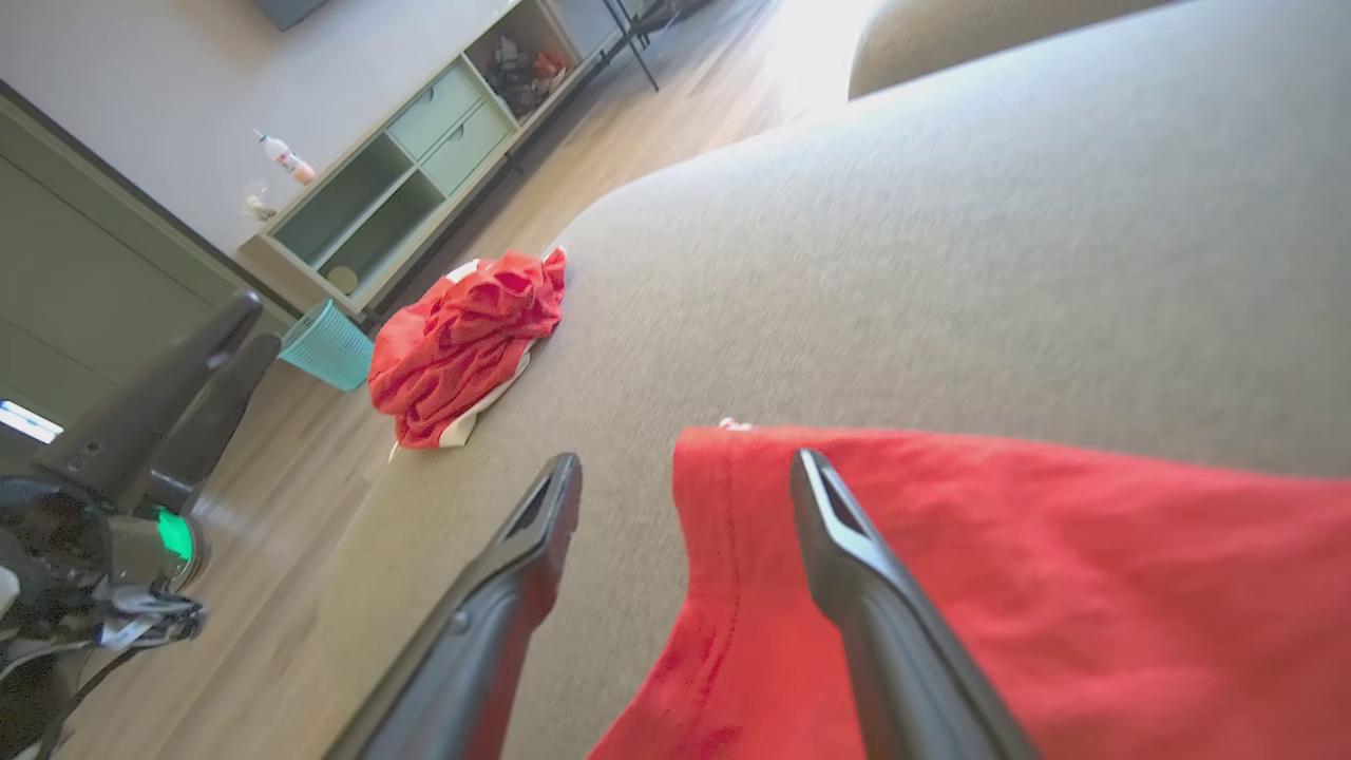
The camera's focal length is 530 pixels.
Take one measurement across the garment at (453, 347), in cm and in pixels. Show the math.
Physical span ≈ 15.4 cm
Edges: (395, 419), (527, 257)
Span in pixels = √((527 − 395)² + (419 − 257)²) = 209 px
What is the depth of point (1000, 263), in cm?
19.8
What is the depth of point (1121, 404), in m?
0.146
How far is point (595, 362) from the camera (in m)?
0.319
